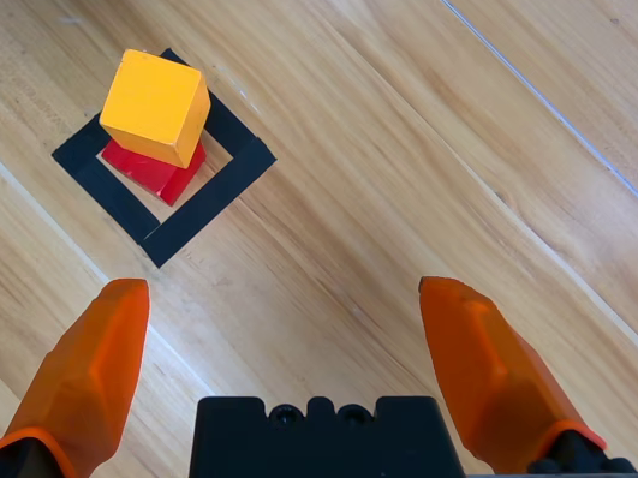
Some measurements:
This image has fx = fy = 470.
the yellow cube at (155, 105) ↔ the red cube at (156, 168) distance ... 4.5 centimetres
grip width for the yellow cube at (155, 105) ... 5.2 centimetres
